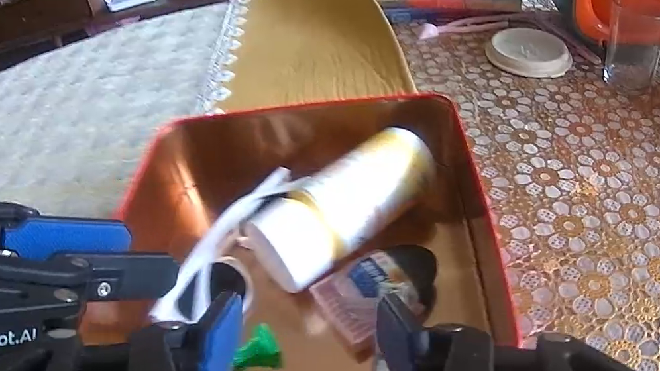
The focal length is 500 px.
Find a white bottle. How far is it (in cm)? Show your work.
Position in the image: (341, 205)
Endpoints: (319, 172), (368, 238)
Apparent span = √((368 - 319)² + (238 - 172)²) = 82 px
Real span ≈ 4.3 cm
Depth = focal length · real span / apparent span = 500 · 4.3 / 82 = 26.2 cm
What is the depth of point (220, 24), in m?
0.58
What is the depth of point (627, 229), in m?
0.26
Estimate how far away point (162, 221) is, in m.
0.29
